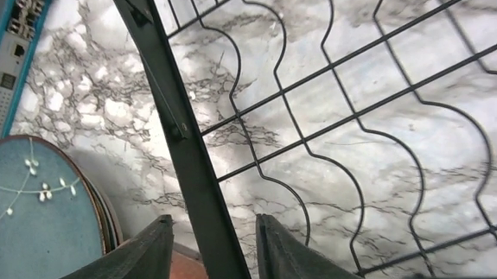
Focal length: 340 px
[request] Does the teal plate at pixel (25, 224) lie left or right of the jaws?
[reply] For the teal plate at pixel (25, 224), it's left.
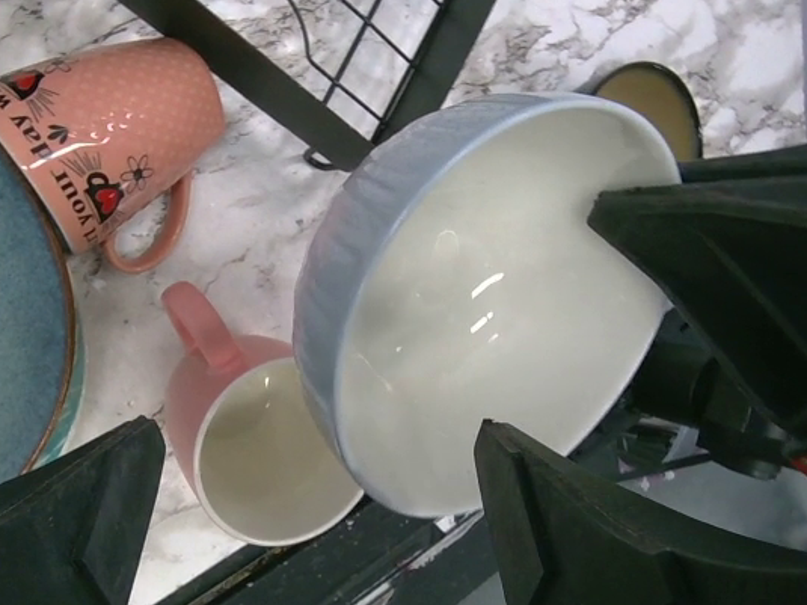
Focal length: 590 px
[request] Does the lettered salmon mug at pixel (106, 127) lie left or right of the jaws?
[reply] For the lettered salmon mug at pixel (106, 127), it's left.
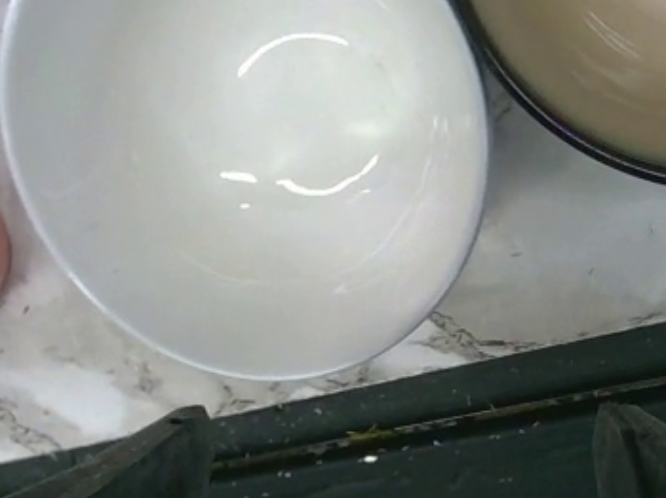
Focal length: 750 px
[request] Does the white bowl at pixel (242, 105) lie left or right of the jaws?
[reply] For the white bowl, it's left.
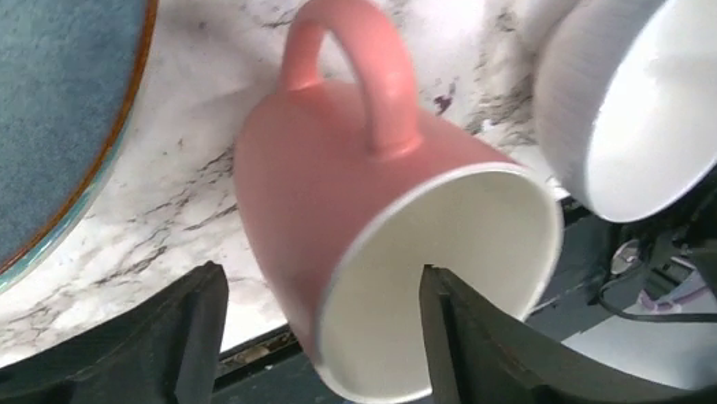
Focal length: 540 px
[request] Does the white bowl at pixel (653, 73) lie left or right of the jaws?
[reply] For the white bowl, it's right.
